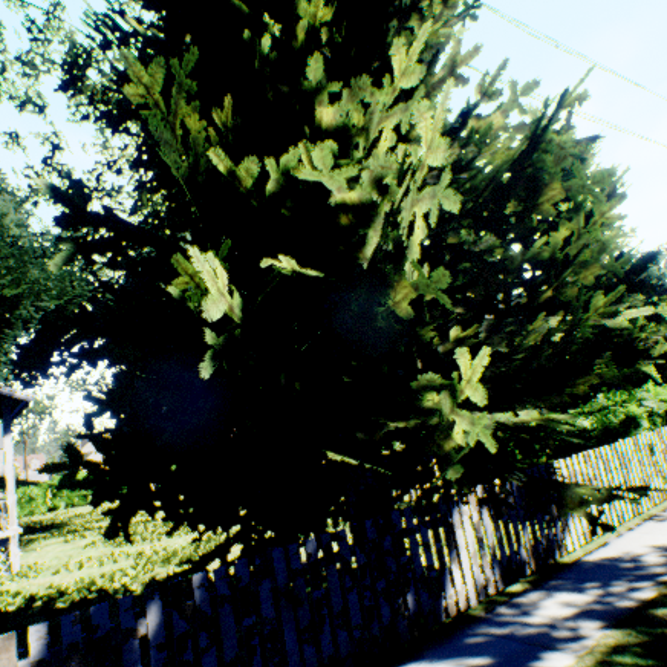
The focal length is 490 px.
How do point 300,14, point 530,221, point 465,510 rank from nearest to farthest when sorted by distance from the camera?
point 530,221 < point 300,14 < point 465,510

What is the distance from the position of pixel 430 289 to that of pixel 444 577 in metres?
3.69

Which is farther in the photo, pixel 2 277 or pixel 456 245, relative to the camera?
pixel 2 277

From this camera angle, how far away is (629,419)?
10.1m

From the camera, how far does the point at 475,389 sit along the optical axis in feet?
11.9

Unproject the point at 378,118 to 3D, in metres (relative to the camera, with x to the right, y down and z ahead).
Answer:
(0.44, -2.23, 5.26)

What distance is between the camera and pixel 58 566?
11.2 m

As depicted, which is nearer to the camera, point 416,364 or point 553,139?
point 553,139

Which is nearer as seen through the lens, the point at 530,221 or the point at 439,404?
the point at 439,404

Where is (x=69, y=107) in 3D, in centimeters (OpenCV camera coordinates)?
(-943, -800, 1685)

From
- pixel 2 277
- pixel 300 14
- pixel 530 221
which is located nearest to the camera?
pixel 530 221

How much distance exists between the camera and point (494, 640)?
4.68 metres

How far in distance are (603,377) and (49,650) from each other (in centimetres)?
460

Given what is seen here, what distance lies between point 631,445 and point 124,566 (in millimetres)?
10668

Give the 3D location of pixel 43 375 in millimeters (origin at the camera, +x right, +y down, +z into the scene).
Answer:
(-29791, 4329, 47249)

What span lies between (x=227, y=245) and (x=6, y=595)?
9.92m

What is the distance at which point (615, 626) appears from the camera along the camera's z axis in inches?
184

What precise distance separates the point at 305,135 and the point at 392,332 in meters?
2.55

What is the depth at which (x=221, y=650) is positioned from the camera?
5.38m

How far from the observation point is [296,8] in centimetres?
541

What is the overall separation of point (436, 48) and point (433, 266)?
10.4ft

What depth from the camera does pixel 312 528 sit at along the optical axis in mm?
4812

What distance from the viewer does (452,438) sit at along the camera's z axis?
4052 millimetres
